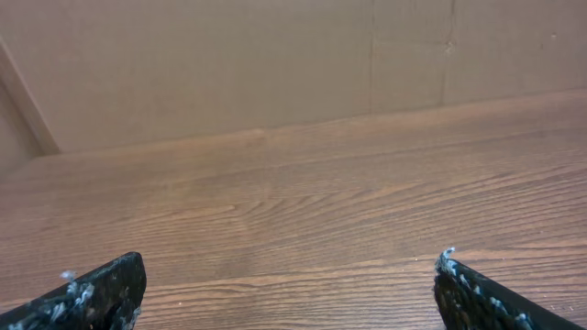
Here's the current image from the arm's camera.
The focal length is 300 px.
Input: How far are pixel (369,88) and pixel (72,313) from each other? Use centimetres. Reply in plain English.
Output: The Euclidean distance from pixel (369,88) to pixel (72,313) measures 59.5 cm.
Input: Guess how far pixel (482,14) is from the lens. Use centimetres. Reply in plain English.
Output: Measured from the camera, pixel (482,14) is 53.3 cm away.
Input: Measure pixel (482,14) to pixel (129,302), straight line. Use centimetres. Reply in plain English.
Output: The distance of pixel (482,14) from pixel (129,302) is about 67.0 cm.
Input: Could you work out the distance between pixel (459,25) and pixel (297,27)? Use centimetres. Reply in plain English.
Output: Measured point to point, pixel (459,25) and pixel (297,27) are 29.6 cm apart.
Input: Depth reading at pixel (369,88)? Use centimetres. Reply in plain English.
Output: Pixel (369,88) appears at a camera distance of 59.4 cm.
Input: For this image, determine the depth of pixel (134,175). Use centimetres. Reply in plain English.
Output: The distance between the lens and pixel (134,175) is 51.7 cm.
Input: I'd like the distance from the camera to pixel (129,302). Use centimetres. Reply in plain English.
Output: In camera coordinates, pixel (129,302) has a depth of 8.7 cm.
